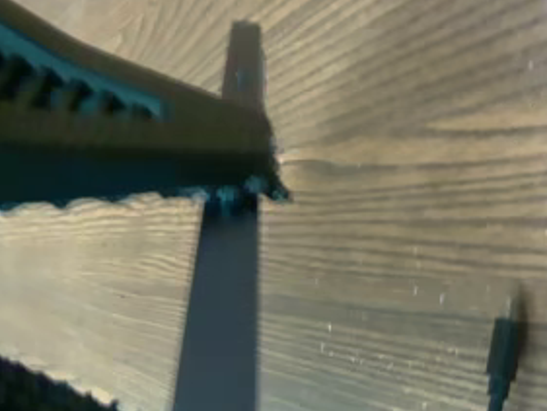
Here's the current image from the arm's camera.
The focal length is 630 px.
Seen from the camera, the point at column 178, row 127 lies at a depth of 80 millimeters.
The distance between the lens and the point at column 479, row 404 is 231 millimeters.
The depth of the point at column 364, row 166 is 283 millimeters.
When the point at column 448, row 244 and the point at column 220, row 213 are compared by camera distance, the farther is the point at column 448, row 244.
